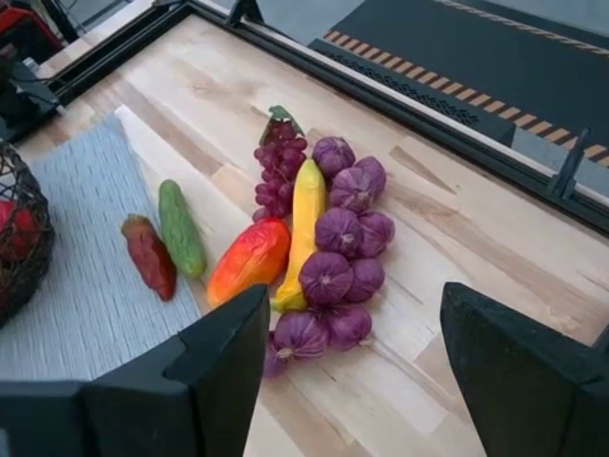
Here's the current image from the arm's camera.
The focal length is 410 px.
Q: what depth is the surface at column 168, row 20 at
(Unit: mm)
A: 791 millimetres
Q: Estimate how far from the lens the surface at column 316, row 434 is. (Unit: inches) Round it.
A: 15 inches
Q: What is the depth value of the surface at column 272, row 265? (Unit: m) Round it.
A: 0.43 metres
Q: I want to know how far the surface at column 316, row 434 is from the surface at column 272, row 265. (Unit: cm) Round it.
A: 17 centimetres
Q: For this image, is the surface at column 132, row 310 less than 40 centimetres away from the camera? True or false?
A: false
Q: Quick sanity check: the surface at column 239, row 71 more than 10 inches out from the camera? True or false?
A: true
